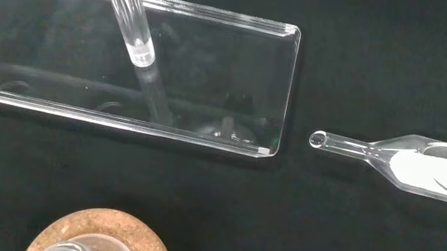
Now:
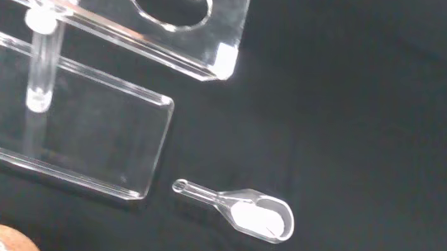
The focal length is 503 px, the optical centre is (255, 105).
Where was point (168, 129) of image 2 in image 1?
[298, 66]
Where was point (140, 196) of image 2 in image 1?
[271, 153]
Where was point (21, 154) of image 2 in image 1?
[131, 118]
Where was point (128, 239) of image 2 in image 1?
[263, 207]
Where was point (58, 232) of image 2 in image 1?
[182, 204]
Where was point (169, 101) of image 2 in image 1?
[295, 29]
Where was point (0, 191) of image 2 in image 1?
[115, 161]
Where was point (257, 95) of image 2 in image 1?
[412, 6]
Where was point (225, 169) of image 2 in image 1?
[377, 110]
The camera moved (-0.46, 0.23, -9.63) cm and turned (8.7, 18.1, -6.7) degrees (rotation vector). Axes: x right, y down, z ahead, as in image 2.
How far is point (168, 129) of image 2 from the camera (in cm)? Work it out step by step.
Match in image 1: (298, 66)
Lens distortion: small
Without the rotation = (298, 66) rotated by (-8.7, -18.1, 6.7) degrees = (137, 139)
Parallax in x = 137 - 168 = -31 px
Pixels from centre = 137 - 255 = -118 px
Depth = (focal length * move right - pixels from centre * move ahead) / parallax = (503 * (-0.46) - (-118) * (-9.63)) / (-31) = (-231.38 - 1136.34) / (-31) = -1367.72 / (-31) = 44.1 cm
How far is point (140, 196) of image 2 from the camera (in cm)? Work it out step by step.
Match in image 1: (271, 153)
Lens distortion: small
Without the rotation = (271, 153) rotated by (-8.7, -18.1, 6.7) degrees = (95, 228)
Parallax in x = 95 - 140 = -45 px
Pixels from centre = 95 - 255 = -160 px
Depth = (focal length * move right - pixels from centre * move ahead) / parallax = (503 * (-0.46) - (-160) * (-9.63)) / (-45) = (-231.38 - 1540.8) / (-45) = -1772.18 / (-45) = 39.4 cm
